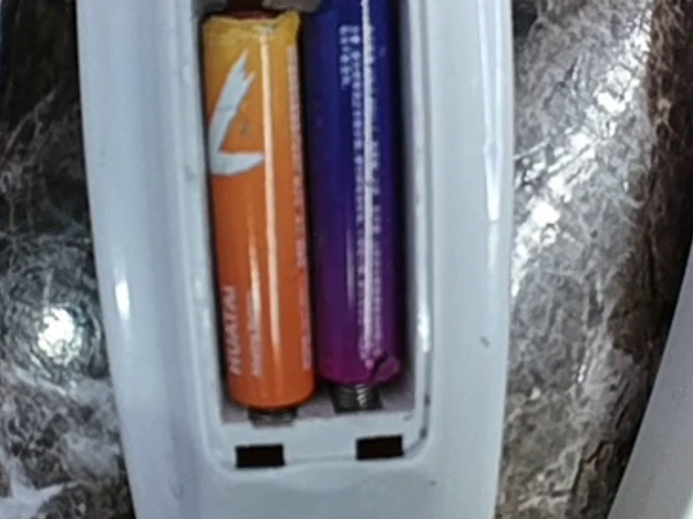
[request] So how long's the orange battery at (252, 80)?
[reply] 4.3cm.
[request] the depth at the orange battery at (252, 80)?
[reply] 6.5cm.
